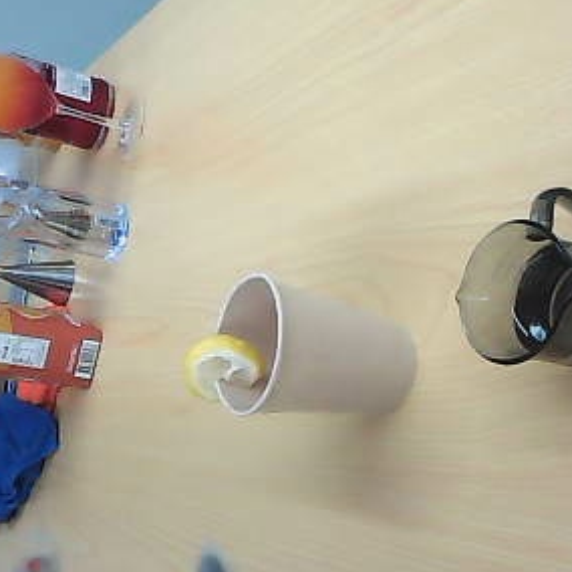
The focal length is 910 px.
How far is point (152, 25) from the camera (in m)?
1.055
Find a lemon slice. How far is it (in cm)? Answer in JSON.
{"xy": [226, 359], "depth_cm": 50.7}
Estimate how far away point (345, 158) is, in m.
0.619
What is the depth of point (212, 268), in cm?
77.0
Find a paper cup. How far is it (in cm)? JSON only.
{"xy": [337, 359], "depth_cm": 47.8}
